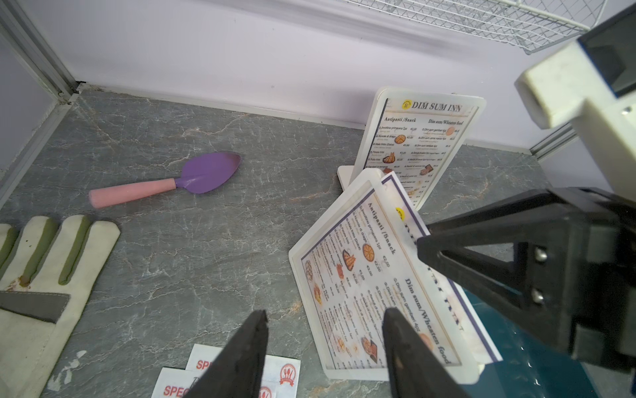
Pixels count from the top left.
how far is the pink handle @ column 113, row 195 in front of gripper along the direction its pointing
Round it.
Approx. 23 cm
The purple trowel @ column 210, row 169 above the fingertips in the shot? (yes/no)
Yes
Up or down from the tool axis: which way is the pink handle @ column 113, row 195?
Down
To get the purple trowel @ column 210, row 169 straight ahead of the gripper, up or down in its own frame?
Down
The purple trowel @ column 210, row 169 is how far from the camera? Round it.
Approx. 40 cm
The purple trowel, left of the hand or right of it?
Left
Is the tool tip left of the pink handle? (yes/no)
No
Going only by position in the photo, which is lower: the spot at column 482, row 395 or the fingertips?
The spot at column 482, row 395
